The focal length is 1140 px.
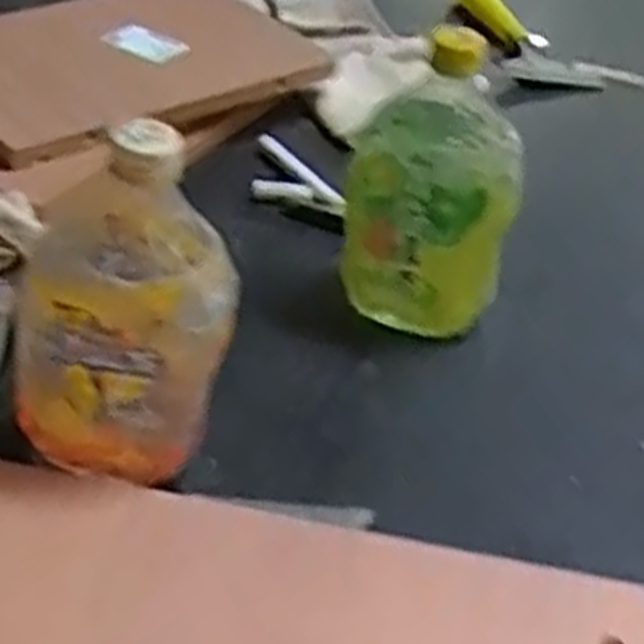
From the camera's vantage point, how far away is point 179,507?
559mm

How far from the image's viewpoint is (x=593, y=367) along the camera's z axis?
72.4cm

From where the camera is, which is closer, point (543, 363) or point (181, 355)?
point (181, 355)

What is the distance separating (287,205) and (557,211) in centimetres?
20.5

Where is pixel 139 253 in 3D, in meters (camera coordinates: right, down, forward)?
(-0.096, -0.036, 0.599)

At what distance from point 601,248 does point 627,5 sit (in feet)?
2.049

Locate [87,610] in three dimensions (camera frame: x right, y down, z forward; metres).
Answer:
(-0.103, 0.127, 0.511)

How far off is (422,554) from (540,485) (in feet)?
0.394

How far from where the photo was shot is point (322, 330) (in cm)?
73.5

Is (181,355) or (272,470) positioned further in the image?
(272,470)

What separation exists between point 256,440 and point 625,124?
20.39 inches

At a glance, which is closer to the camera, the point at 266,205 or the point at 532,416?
the point at 532,416

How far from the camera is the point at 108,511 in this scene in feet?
1.813

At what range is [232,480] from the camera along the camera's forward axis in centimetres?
62.4

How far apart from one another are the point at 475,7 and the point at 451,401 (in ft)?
2.048

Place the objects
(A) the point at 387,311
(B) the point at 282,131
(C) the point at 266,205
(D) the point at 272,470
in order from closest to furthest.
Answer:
(D) the point at 272,470 < (A) the point at 387,311 < (C) the point at 266,205 < (B) the point at 282,131

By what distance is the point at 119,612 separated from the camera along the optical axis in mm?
515

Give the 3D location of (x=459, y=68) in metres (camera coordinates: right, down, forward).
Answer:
(0.079, -0.145, 0.645)

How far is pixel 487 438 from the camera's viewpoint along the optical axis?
0.660 metres

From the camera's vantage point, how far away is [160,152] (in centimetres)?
50.8

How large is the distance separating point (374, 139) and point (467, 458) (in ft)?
0.639

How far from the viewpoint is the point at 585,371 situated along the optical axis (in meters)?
0.720

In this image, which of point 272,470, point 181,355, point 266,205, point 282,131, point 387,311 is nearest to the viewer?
point 181,355
